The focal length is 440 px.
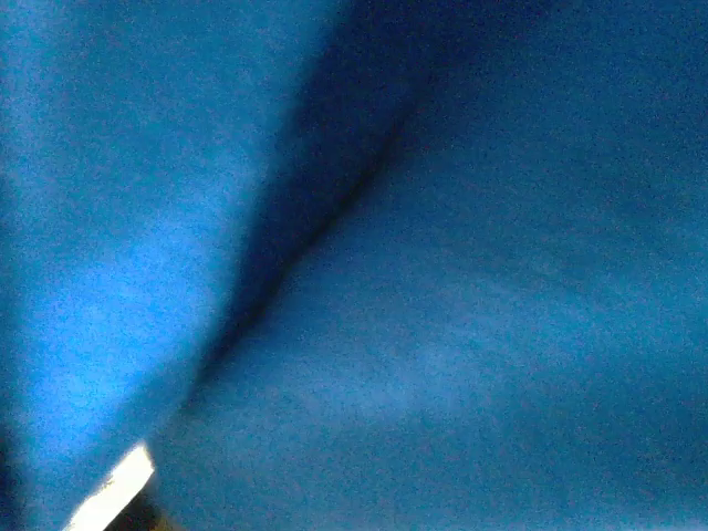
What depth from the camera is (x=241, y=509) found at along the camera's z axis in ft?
0.197
